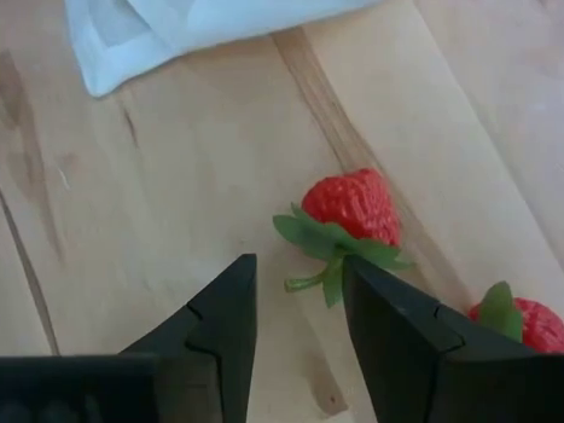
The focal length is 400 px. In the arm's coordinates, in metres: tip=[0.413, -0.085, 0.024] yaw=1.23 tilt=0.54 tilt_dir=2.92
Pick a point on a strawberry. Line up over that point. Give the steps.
Strawberry: at (353, 208)
Going straight down, the gripper lands at: (308, 272)
Gap right in the picture ≈ 0.014 m
Gap up in the picture ≈ 0.019 m
Picture right, in the arm's axes = (cos(yaw), sin(yaw)) = (cos(1.23), sin(1.23)) = (0.334, 0.942)
Picture up, in the arm's axes = (-sin(yaw), cos(yaw)) = (-0.942, 0.334)
Move = gap right · picture right + gap up · picture up = 0.014 · (0.334, 0.942) + 0.019 · (-0.942, 0.334) = (-0.013, 0.020) m
Goal = tip + move = (0.413, -0.085) + (-0.013, 0.020) = (0.400, -0.065) m
Length of the move = √((-0.013)² + 0.020²) = 0.024 m
Lined up to begin with (within 0.02 m)? 0.024 ≥ 0.02, so no
